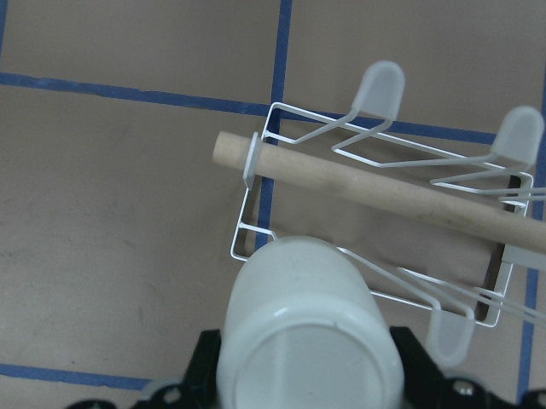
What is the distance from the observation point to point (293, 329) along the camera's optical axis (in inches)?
5.02

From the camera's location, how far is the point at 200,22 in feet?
1.09

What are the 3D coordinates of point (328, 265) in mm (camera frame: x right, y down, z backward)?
(20, 25, -158)

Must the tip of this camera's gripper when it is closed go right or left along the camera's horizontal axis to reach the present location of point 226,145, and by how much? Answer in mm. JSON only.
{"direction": "left", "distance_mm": 31}

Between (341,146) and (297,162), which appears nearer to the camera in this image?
(297,162)

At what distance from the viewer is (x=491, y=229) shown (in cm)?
16.4

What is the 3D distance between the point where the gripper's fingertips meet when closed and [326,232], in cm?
17.9

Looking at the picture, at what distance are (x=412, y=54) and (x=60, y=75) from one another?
0.30 metres

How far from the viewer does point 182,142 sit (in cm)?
32.9

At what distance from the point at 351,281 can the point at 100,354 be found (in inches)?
10.33

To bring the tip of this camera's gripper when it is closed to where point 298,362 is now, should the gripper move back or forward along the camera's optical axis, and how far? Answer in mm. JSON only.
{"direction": "back", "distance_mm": 31}

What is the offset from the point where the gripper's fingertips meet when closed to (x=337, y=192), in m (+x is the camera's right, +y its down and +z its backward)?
(0.014, -0.064, -0.002)

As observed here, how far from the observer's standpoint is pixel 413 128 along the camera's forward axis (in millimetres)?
337

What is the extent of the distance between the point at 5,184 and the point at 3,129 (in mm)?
45

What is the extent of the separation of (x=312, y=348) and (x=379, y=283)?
0.22 meters

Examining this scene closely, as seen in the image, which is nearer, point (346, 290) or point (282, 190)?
point (346, 290)

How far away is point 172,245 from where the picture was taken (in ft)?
1.07

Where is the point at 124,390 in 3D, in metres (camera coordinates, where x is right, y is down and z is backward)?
(-0.127, 0.156, -0.324)

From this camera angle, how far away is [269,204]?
0.33 m

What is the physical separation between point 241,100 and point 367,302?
0.23 metres

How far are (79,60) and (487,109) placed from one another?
1.141 ft

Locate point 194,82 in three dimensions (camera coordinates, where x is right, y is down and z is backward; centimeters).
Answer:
(-7.0, -10.0, -33.0)

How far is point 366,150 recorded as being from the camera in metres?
0.34

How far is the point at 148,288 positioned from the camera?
32.6 cm

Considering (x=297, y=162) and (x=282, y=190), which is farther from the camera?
(x=282, y=190)
